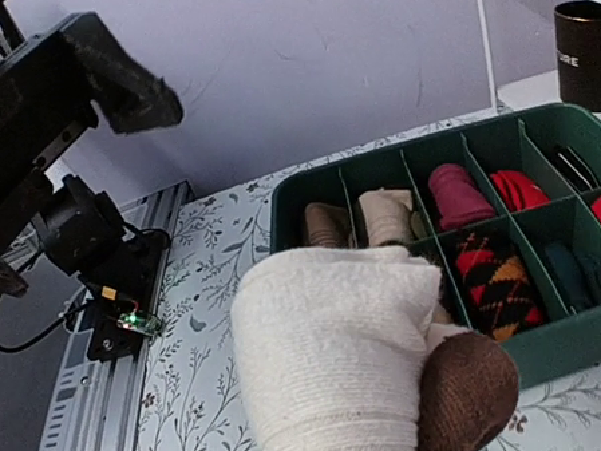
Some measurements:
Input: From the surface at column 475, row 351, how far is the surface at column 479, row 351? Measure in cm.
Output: It comes to 0.1cm.
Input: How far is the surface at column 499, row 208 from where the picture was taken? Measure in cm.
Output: Around 33.2cm.
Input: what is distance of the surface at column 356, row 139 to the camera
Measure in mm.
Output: Somewhere near 666mm.
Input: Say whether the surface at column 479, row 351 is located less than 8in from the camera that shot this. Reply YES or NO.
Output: YES.
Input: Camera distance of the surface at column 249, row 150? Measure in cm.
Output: Looks like 67.0cm.
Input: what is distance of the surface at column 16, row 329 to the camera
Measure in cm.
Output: Somewhere near 54.9cm.
